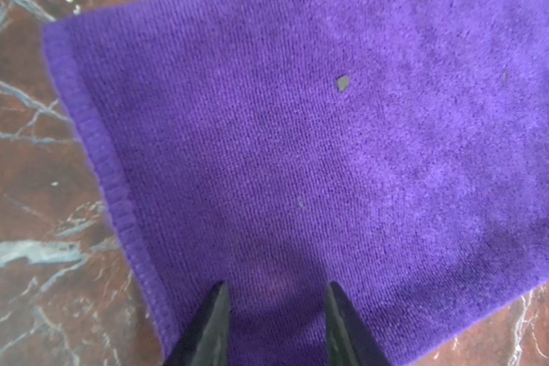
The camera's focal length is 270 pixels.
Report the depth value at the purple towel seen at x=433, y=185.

109 mm

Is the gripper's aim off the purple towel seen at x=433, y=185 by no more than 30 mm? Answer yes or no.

no

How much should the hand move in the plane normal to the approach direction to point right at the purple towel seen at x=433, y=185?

65 mm to the right, 25 mm up

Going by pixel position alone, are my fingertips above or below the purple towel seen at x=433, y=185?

below

